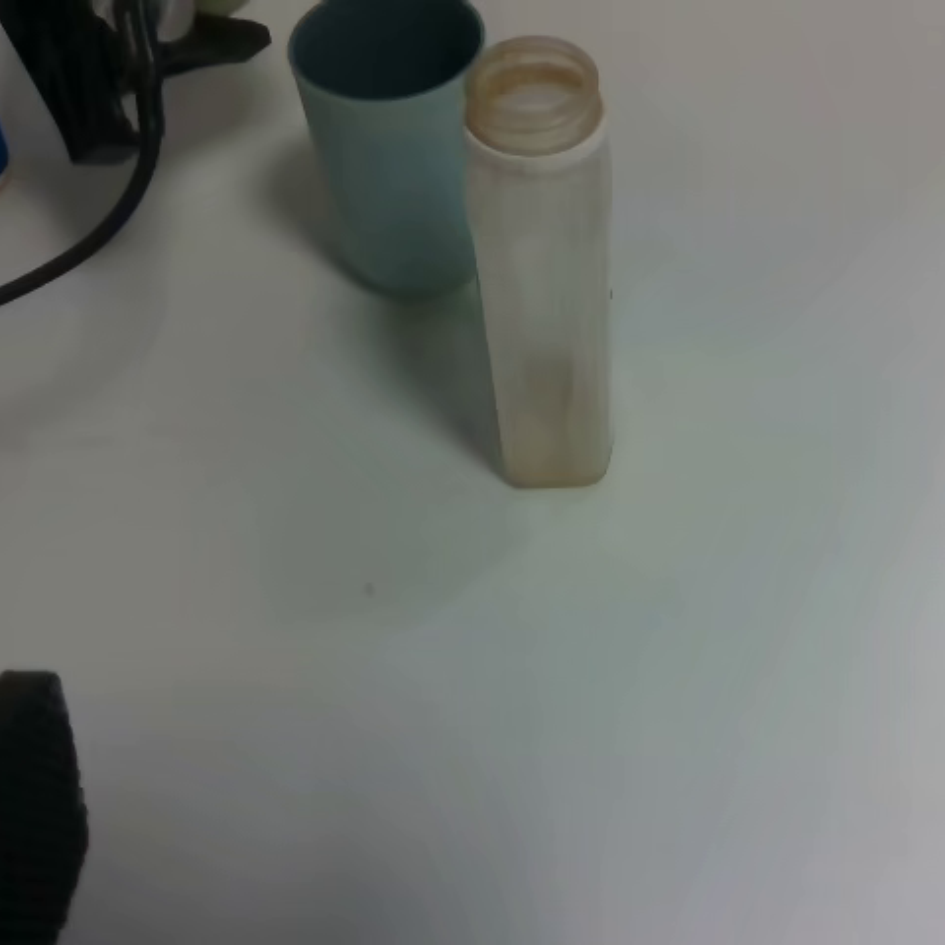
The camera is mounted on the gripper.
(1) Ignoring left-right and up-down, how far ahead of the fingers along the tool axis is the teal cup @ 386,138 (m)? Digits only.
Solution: 0.322
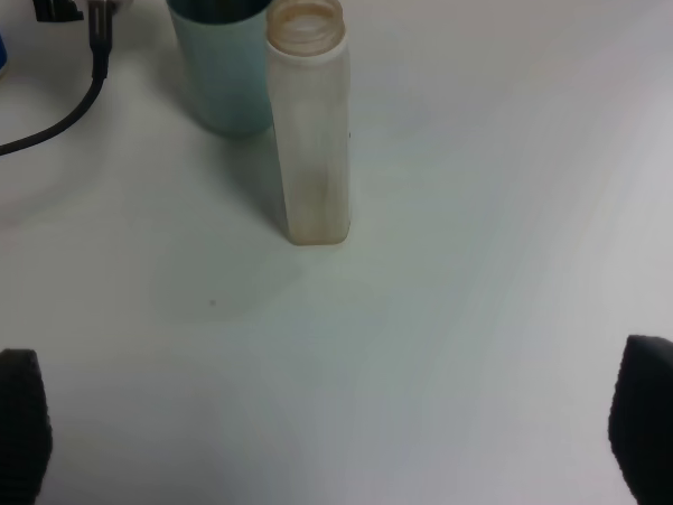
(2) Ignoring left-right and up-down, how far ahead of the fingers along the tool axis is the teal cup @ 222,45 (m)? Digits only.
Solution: 0.322
